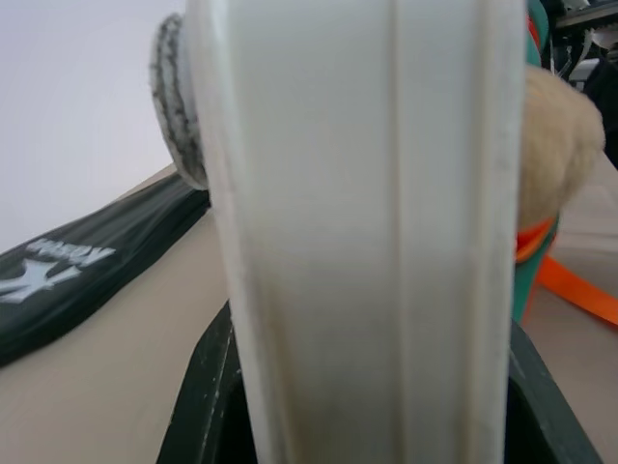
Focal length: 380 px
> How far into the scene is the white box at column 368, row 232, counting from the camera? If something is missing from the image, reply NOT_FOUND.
That's 0.058 m.
